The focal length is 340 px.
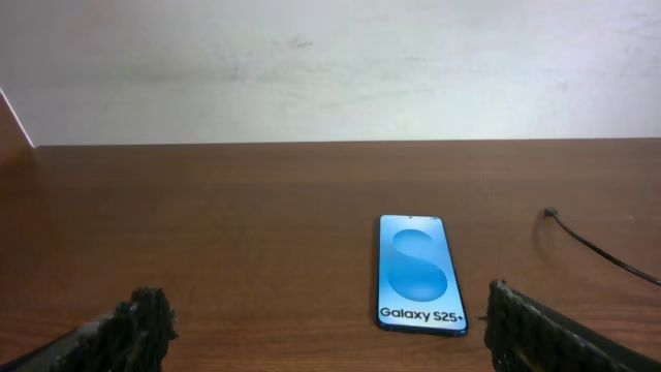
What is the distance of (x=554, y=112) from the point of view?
0.597 meters

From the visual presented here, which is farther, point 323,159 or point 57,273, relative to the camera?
point 323,159

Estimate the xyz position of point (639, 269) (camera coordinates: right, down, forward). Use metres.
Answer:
(0.309, 0.082, 0.333)

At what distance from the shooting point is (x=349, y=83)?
575 millimetres

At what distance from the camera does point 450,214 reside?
418 mm

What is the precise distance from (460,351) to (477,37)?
0.479 meters

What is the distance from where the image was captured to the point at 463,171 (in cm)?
51.7

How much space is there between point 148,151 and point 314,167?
0.314m

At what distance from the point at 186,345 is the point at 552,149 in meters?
0.619

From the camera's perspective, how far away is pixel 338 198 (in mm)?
454

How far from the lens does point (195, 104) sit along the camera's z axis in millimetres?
596

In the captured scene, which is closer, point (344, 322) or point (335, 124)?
point (344, 322)

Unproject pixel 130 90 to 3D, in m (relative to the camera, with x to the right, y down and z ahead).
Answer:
(-0.352, -0.169, 0.584)

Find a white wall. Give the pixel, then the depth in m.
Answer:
[331,62], 0.558 m

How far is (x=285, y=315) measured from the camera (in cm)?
29.5

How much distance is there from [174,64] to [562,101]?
676mm

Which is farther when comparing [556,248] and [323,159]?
[323,159]

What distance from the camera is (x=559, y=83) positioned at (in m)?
0.570
